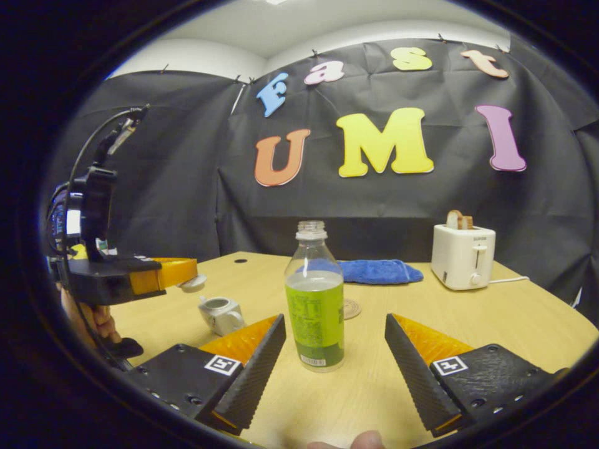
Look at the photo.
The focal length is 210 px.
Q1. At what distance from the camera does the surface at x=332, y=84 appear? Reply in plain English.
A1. The picture puts the surface at x=332, y=84 at a depth of 76.9 centimetres.

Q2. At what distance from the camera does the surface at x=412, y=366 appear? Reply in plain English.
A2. The picture puts the surface at x=412, y=366 at a depth of 6.3 centimetres.

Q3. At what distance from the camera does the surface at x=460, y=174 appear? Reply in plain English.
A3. The picture puts the surface at x=460, y=174 at a depth of 46.7 centimetres.

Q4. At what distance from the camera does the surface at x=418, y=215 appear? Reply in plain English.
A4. The picture puts the surface at x=418, y=215 at a depth of 56.2 centimetres.

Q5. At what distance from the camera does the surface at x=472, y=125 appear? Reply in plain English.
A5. The picture puts the surface at x=472, y=125 at a depth of 41.1 centimetres.

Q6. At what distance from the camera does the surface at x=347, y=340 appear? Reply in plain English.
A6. The picture puts the surface at x=347, y=340 at a depth of 24.6 centimetres.

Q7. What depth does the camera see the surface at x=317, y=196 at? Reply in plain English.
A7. The camera sees the surface at x=317, y=196 at a depth of 78.6 centimetres.

